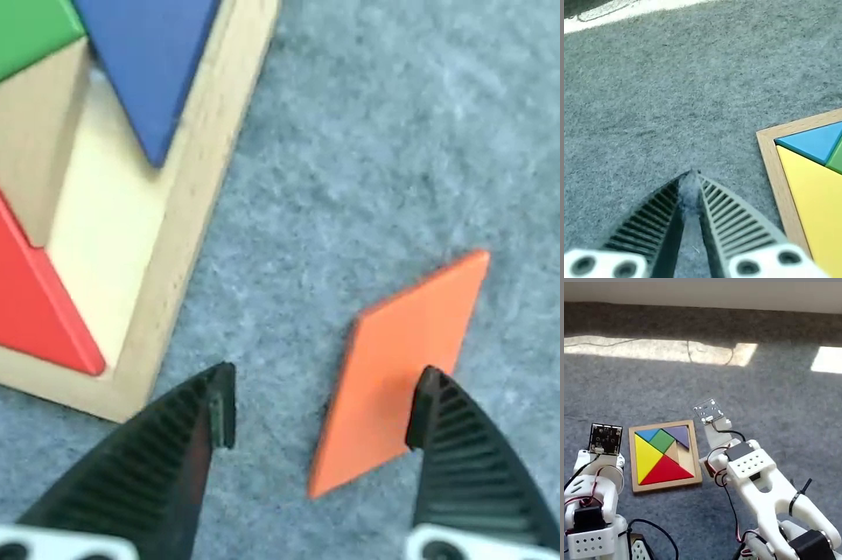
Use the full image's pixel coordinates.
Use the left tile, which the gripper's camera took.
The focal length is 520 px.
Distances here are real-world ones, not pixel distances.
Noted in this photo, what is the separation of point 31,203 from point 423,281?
0.096 metres

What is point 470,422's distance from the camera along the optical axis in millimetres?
102

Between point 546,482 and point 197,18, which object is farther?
point 546,482

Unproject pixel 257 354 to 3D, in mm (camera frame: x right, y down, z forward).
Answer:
(-6, 19, 135)

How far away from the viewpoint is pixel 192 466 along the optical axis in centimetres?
9.8

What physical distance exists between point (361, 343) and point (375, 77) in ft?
0.208

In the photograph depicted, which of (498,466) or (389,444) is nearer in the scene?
(498,466)

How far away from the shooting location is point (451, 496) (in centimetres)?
8.5

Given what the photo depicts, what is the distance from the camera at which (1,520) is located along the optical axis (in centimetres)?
14.1

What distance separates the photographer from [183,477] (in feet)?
0.298

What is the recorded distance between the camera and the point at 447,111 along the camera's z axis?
0.126 metres

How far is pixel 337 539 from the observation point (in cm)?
14.3

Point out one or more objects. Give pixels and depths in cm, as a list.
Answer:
- grey carpet (492, 140): 12.7 cm
- orange parallelogram (404, 373): 13.0 cm

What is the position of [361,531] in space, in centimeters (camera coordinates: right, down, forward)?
(2.2, 6.8, 14.3)

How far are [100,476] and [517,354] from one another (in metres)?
0.103

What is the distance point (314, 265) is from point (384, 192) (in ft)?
0.080

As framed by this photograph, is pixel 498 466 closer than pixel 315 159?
Yes

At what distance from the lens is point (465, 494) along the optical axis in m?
0.085
